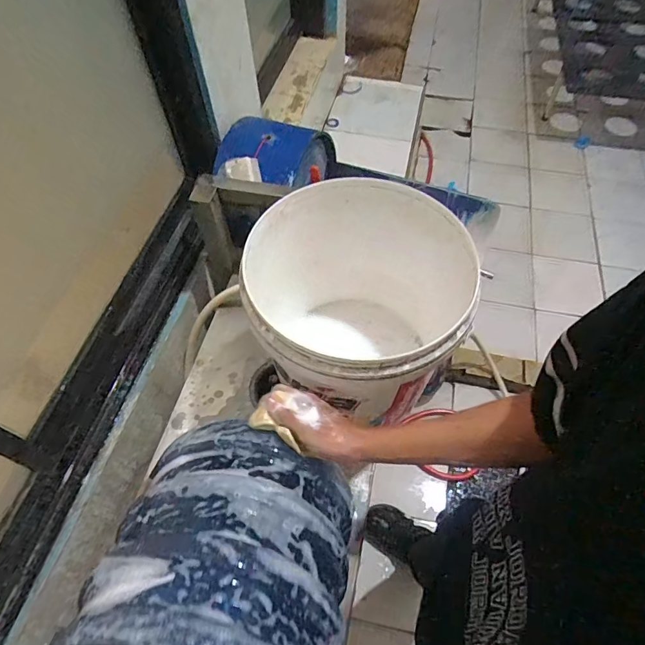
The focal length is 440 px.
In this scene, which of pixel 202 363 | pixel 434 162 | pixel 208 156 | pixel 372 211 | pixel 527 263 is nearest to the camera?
pixel 372 211

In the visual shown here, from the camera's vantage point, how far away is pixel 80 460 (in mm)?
733

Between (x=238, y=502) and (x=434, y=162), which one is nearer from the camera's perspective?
(x=238, y=502)

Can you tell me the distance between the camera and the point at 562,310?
5.800 feet

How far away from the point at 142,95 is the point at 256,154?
0.245 meters

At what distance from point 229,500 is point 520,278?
5.534 feet

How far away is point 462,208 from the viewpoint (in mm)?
1060

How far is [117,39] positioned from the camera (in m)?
0.817

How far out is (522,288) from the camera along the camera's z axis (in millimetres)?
1783

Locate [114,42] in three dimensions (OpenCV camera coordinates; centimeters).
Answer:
(-37.8, -51.0, 82.4)

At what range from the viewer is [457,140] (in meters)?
2.318

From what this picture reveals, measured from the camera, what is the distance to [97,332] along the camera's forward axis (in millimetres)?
809

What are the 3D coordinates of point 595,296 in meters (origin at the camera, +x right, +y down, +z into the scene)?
(1.137, -0.109, 1.788)

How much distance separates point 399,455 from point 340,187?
0.381m

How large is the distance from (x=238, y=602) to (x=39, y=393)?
0.925m

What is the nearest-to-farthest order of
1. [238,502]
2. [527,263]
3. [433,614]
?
[238,502], [433,614], [527,263]

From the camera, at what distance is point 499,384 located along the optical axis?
152.6 centimetres

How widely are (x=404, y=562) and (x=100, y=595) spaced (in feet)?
3.512

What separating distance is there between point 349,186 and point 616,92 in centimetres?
243.3

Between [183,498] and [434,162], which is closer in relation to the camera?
[183,498]

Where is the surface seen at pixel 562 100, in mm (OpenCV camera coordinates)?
(1268, -1171, 2289)

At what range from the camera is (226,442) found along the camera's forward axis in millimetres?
501

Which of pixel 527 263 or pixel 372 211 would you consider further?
pixel 527 263
